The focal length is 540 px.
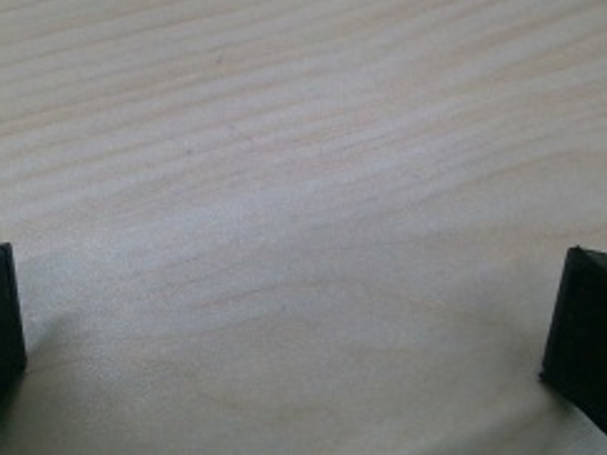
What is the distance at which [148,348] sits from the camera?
95 mm

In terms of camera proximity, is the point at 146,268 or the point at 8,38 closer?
the point at 146,268

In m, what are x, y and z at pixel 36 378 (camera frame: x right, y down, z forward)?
(-0.047, 0.027, 0.090)

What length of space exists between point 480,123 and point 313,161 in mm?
39

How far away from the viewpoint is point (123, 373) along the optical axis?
9.2 centimetres

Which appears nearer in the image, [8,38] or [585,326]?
[585,326]

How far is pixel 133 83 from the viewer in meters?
0.12

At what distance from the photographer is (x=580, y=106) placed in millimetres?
132

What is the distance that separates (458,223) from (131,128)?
7.2 centimetres

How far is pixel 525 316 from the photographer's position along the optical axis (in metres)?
0.11

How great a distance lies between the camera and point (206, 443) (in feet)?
0.29

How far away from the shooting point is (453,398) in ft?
0.32

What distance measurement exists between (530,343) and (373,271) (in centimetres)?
3.1

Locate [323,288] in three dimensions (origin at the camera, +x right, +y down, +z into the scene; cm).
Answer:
(0.3, 1.2, 10.4)

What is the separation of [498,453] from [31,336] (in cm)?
8.4

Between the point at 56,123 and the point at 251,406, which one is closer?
the point at 251,406

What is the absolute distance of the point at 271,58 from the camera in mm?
130

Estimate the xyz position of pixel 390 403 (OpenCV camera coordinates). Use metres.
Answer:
(0.015, 0.030, 0.095)

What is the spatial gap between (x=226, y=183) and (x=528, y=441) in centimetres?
7.2

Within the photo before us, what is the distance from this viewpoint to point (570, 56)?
0.14 meters

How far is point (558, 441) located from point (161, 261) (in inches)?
3.00
